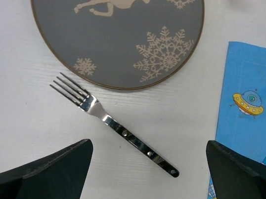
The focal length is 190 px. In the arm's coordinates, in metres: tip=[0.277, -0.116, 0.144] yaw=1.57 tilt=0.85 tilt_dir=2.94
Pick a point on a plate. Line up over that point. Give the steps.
Plate: at (118, 39)
Spot straight below the gripper: (133, 128)
Offset right in the image ≈ -0.019 m
Offset up in the image ≈ 0.119 m
Image right, in the arm's axes = (cos(yaw), sin(yaw)) = (cos(1.57), sin(1.57)) = (0.001, 1.000)
Image up, in the arm's axes = (-sin(yaw), cos(yaw)) = (-1.000, 0.001)
Move = offset right × image right + offset up × image up = -0.019 × (0.001, 1.000) + 0.119 × (-1.000, 0.001) = (-0.119, -0.019) m
Target = tip + move = (0.277, -0.116) + (-0.119, -0.019) = (0.158, -0.135) m
Distance to move = √((-0.119)² + (-0.019)²) = 0.121 m
Lined up already (within 0.02 m)? 0.121 ≥ 0.02, so no
